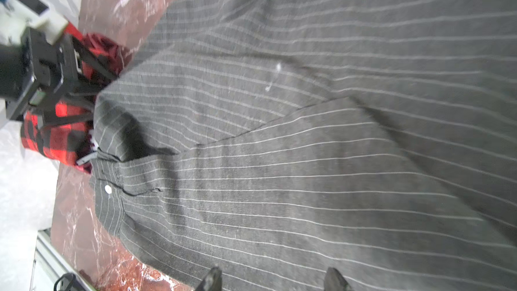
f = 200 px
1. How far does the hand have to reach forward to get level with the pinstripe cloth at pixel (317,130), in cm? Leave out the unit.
10.1
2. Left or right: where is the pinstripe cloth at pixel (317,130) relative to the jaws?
right
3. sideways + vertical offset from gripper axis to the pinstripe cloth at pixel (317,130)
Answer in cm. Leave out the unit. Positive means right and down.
(4.2, -3.7)
